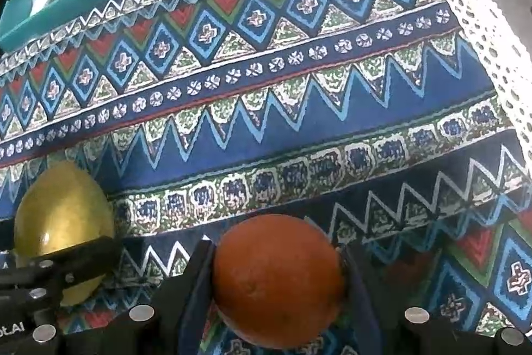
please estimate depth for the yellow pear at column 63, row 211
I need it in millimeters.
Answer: About 144 mm.
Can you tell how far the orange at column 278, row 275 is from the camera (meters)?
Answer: About 0.098 m.
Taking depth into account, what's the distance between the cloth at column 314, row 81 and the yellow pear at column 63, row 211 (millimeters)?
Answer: About 159 mm.
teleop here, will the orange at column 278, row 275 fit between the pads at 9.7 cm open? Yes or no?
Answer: Yes.
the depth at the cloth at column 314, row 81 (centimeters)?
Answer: About 19.8 cm.
